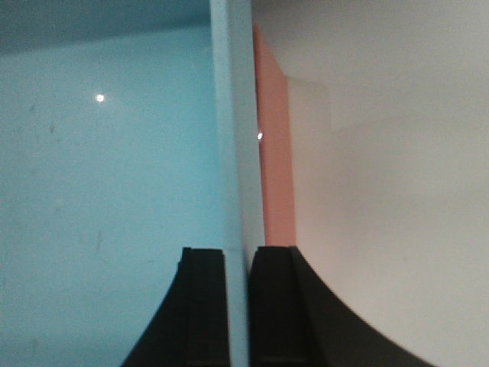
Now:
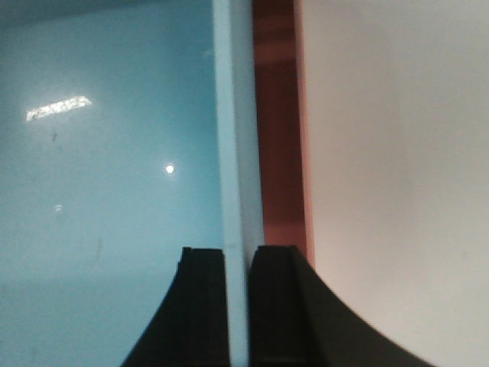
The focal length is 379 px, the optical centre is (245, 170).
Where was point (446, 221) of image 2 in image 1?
[391, 231]
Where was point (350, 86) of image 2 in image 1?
[322, 132]
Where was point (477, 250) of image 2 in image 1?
[413, 253]
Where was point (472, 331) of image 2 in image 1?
[413, 316]
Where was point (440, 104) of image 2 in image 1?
[384, 145]
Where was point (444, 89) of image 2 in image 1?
[387, 135]
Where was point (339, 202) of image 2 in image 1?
[315, 217]
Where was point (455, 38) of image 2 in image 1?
[394, 99]
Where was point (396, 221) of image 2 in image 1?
[355, 231]
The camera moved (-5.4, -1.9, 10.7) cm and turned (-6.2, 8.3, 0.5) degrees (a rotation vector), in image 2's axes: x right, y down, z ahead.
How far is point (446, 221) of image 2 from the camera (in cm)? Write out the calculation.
Match in image 1: (391, 231)
Lens distortion: small
Corrected for the turn = (391, 231) rotated by (6.2, -8.3, -0.5) degrees = (330, 187)
Shift in x = 330 - 446 = -116 px
Pixels from centre = 330 - 245 = 85 px
Depth = (focal length * move right - pixels from centre * move ahead) / shift = (379 * (-5.4) - 85 * 10.7) / (-116) = (-2046.6 - 909.5) / (-116) = -2956.1 / (-116) = 25.5 cm
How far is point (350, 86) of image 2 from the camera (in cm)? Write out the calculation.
Match in image 1: (322, 132)
Lens distortion: small
Corrected for the turn = (322, 132) rotated by (6.2, -8.3, -0.5) degrees = (266, 91)
Shift in x = 266 - 350 = -84 px
Pixels from centre = 266 - 245 = 21 px
Depth = (focal length * move right - pixels from centre * move ahead) / shift = (379 * (-5.4) - 21 * 10.7) / (-84) = (-2046.6 - 224.7) / (-84) = -2271.3 / (-84) = 27.0 cm
